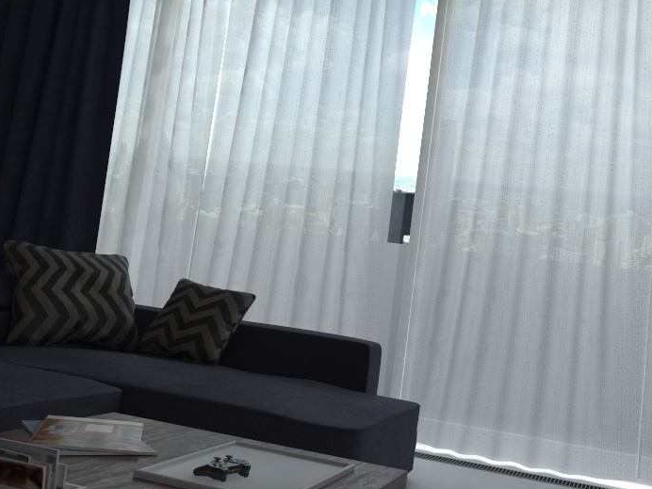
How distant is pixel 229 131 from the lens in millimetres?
4676

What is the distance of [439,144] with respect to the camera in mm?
4138

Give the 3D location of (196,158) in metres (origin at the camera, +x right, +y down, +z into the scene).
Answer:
(-0.73, -0.48, 4.72)

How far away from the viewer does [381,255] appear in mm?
4260

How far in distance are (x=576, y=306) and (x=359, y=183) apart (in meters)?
1.26

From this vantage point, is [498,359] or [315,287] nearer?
[498,359]

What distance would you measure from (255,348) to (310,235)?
0.84 m

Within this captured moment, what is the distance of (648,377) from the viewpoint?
3706mm

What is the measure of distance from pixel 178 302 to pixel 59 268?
53cm

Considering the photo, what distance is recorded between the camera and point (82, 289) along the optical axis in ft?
12.4

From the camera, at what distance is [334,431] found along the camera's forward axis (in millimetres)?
2713

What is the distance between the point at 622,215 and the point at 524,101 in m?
0.72

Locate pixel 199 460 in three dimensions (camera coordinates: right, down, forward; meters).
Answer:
(-0.26, 0.45, 1.80)

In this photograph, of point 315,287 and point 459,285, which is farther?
point 315,287

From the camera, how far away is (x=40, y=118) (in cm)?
498

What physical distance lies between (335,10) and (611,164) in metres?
1.69

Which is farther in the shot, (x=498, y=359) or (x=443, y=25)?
(x=443, y=25)

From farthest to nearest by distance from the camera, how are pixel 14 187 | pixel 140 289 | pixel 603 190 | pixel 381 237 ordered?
1. pixel 14 187
2. pixel 140 289
3. pixel 381 237
4. pixel 603 190

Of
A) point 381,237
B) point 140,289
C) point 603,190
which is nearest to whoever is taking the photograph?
point 603,190

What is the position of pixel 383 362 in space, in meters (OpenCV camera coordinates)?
(0.30, 0.60, 4.33)

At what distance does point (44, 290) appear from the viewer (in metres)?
3.67

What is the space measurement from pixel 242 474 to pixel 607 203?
2.63m

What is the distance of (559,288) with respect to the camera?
12.7 feet
